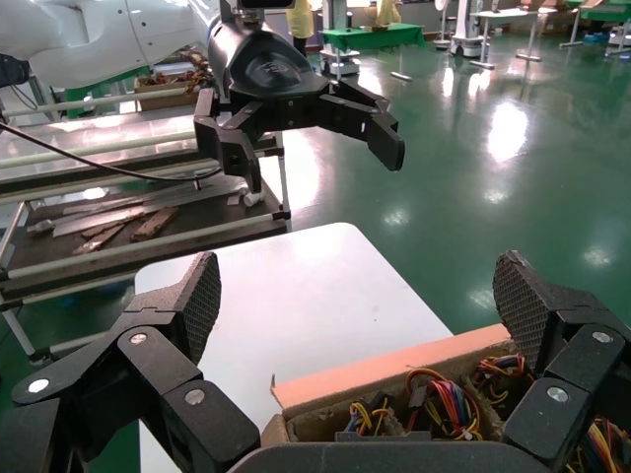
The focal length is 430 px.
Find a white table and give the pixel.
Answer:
(302, 297)

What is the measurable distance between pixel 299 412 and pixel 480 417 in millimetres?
174

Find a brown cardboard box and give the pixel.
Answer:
(381,368)

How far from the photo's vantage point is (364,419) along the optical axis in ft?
1.232

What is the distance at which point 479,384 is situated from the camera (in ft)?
1.423

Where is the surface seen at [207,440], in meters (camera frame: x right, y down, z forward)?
(-0.018, 0.035, 0.073)

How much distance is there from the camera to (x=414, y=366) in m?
0.432

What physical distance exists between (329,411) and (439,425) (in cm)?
10.1

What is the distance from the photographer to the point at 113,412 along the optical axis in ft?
0.320

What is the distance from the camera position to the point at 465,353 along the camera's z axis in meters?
0.438

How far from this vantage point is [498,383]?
1.417 ft

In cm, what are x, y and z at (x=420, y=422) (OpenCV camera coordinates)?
(9.9, 17.6, 40.1)

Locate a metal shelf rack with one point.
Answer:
(143, 243)

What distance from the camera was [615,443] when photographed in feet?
1.205

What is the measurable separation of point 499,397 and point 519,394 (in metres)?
0.023

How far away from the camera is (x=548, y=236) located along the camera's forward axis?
7.353 feet
